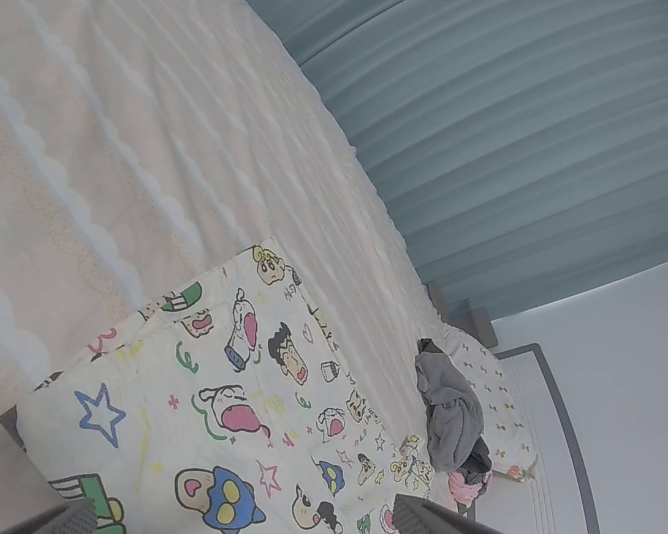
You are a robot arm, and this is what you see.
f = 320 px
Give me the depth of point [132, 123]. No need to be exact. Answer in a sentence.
Relative to the camera, point [132, 123] sits at a depth of 23 cm.
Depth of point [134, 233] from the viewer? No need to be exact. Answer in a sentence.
From where the picture was taken, point [134, 233] is about 19 cm away.
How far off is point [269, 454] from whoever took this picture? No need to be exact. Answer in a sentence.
Point [269, 454] is at a depth of 19 cm.
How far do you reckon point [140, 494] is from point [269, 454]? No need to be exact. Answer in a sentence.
Point [140, 494] and point [269, 454] are 10 cm apart.
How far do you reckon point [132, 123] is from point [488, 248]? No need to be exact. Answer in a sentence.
The vector from point [132, 123] to point [488, 248] has a length of 181 cm.
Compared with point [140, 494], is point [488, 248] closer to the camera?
no
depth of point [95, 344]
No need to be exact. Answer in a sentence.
The photo places point [95, 344] at a depth of 13 cm.
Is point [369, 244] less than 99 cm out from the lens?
yes
